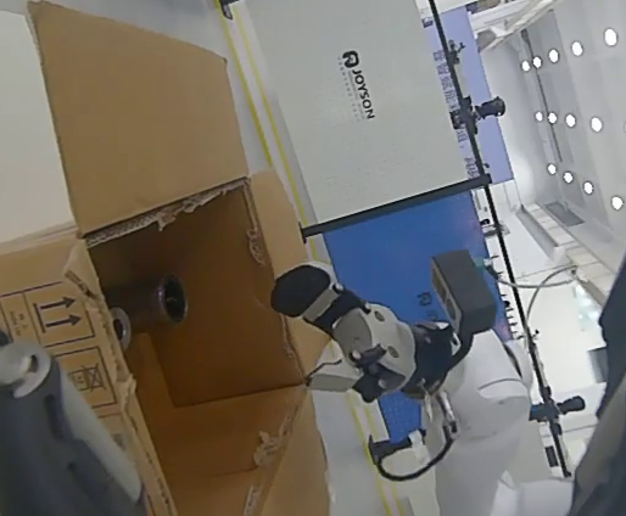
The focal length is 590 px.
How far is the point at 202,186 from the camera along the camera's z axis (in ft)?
1.523

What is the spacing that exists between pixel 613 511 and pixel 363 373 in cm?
42.2

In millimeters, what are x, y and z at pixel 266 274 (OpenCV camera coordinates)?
(-47, 16, 606)

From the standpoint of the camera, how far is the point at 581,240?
6.786m

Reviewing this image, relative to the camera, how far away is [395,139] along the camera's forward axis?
10.450 ft

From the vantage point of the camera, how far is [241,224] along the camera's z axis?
0.596 m

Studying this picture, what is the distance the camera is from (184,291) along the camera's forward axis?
1.943 ft

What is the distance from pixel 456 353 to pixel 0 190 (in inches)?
15.98

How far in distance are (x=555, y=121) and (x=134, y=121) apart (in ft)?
24.351

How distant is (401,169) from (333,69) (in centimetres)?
66.9

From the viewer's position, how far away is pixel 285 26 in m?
3.103

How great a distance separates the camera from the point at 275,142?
3.302 metres

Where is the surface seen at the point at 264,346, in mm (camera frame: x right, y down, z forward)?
(-50, 91, 626)

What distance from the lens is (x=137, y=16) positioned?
7.150ft

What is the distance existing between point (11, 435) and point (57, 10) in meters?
0.273

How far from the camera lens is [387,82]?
3.096m

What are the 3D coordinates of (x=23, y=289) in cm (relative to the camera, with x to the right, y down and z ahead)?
(-15.1, 1.6, 31.7)
